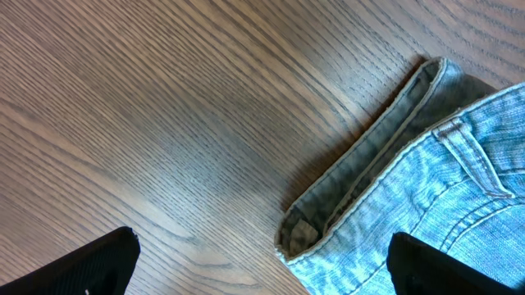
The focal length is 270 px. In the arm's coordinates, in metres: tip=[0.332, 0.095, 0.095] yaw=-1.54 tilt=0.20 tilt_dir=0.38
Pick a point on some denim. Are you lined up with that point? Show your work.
Denim: pixel (425, 180)
Going straight down, the gripper lands at: (272, 157)
Offset right in the image ≈ 0.086 m
Offset up in the image ≈ 0.003 m
Image right, in the arm's axes = (cos(yaw), sin(yaw)) = (cos(-1.54), sin(-1.54)) = (0.031, -1.000)
Image up, in the arm's axes = (-sin(yaw), cos(yaw)) = (1.000, 0.031)
Move = offset right * image right + offset up * image up = 0.086 * (0.031, -1.000) + 0.003 * (1.000, 0.031) = (0.006, -0.086) m
Target = tip + move = (0.332, 0.095) + (0.006, -0.086) = (0.338, 0.009) m
Length of the move = sqrt(0.006^2 + (-0.086)^2) = 0.086 m
Lined up (within 0.02 m)? 0.086 >= 0.02, so no
